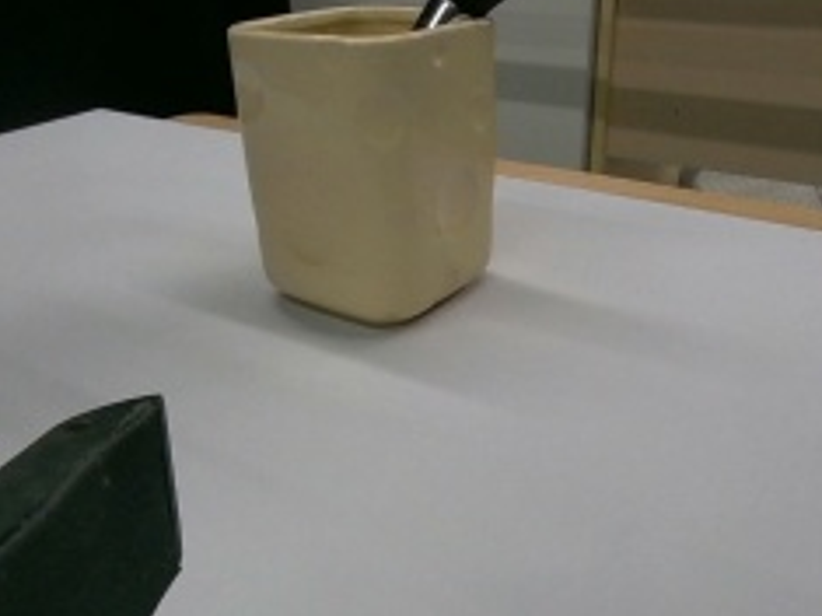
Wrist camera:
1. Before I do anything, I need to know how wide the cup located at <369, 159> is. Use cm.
9.7
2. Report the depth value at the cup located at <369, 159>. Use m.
0.265
